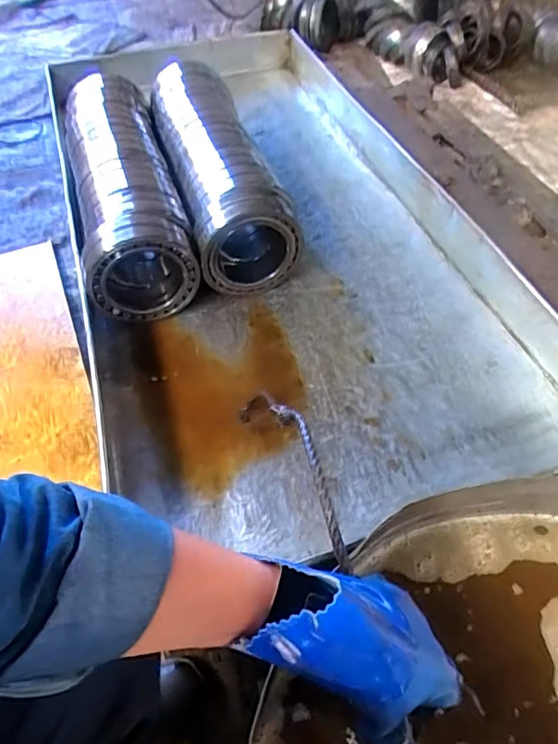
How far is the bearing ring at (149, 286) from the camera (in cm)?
87.7
